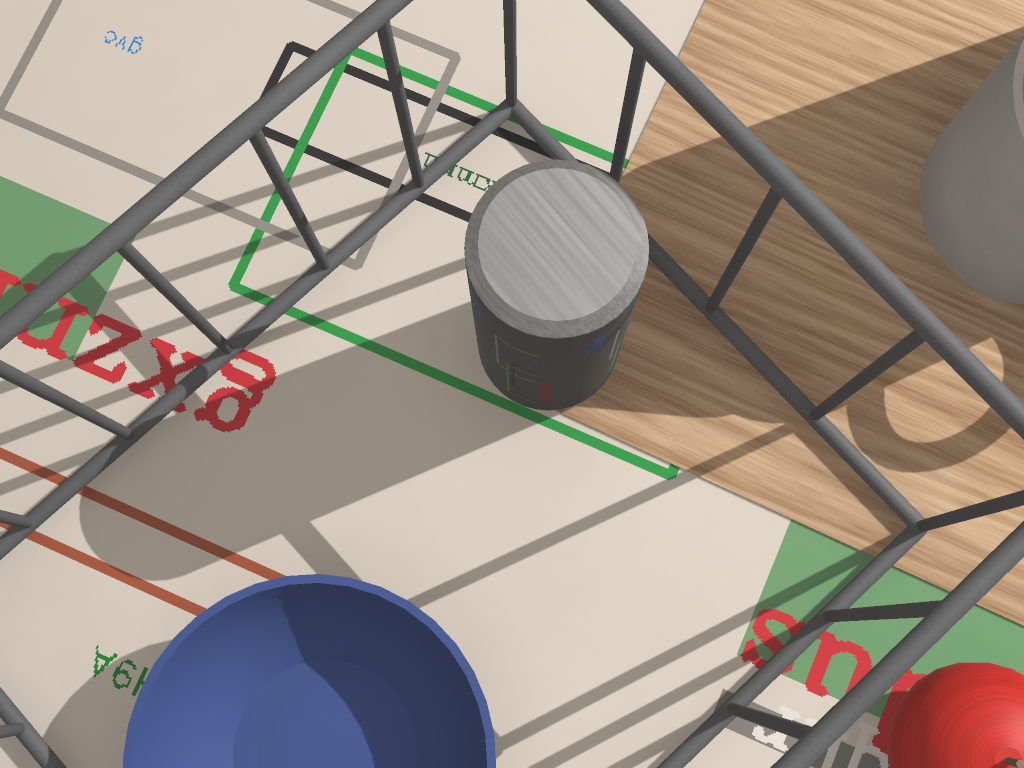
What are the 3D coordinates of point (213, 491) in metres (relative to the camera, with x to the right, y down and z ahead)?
(-0.112, 0.040, 0.512)

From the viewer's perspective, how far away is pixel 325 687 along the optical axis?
0.493m

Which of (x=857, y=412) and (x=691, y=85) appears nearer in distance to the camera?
(x=691, y=85)

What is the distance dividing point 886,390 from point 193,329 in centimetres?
26.4

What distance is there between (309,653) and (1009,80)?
307 millimetres

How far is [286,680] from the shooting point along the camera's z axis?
0.494 meters

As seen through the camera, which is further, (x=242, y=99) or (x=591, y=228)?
(x=242, y=99)

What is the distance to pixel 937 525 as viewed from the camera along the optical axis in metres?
0.477

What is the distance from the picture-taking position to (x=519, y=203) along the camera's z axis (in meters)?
0.391

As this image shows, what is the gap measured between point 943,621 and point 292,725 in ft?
0.804

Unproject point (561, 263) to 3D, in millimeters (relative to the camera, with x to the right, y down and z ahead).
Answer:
(14, -34, 387)

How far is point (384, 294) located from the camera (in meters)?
0.525

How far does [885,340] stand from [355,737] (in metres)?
0.246

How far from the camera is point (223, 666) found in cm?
48.3

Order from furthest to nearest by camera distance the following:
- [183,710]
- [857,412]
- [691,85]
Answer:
[857,412], [183,710], [691,85]

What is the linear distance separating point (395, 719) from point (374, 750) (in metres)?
0.013

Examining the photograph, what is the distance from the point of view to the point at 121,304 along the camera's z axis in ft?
1.723

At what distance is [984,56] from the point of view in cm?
54.0

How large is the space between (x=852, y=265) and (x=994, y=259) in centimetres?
14.9

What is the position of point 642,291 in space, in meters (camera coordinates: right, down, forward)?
(0.050, -0.035, 0.524)

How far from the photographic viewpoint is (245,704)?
1.613 feet

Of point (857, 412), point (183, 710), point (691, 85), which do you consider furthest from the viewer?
point (857, 412)

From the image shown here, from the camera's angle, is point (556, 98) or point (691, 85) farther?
point (556, 98)
